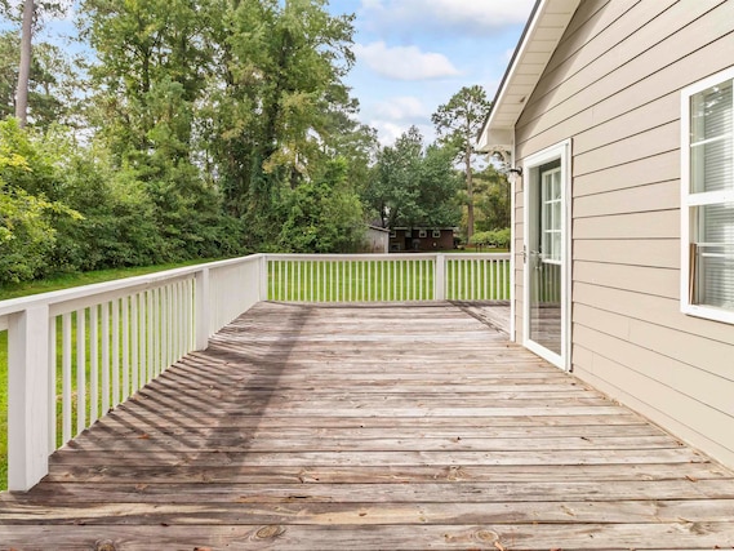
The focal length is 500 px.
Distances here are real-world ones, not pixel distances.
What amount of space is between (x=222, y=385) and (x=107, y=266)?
12428 millimetres

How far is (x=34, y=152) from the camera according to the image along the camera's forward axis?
10598mm

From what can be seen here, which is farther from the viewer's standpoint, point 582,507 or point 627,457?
point 627,457

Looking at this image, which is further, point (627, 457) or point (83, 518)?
point (627, 457)

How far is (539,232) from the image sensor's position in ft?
15.4

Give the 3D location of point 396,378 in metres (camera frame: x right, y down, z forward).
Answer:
(0.22, 0.78, 3.78)

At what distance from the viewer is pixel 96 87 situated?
19.5 metres

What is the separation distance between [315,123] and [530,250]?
16.9 m

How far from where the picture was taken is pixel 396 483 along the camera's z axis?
2095 mm

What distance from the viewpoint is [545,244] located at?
15.0 feet

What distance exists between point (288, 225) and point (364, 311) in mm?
12147

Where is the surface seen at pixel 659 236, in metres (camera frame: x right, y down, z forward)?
(1.67, -0.22, 2.86)

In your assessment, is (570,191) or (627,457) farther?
(570,191)

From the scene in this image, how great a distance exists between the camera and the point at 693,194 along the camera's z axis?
8.45 ft

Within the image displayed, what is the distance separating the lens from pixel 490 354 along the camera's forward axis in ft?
15.0

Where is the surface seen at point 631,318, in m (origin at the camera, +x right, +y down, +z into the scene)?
(1.66, 0.27, 3.13)

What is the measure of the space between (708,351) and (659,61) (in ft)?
5.37

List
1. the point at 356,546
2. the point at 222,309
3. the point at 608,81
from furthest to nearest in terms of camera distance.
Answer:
the point at 222,309 > the point at 608,81 > the point at 356,546

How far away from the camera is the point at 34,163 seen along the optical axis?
10629mm

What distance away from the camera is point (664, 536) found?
173 cm

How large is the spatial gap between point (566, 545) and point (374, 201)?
3082 cm

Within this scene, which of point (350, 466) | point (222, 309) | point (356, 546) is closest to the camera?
point (356, 546)

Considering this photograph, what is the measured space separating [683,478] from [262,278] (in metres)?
7.53
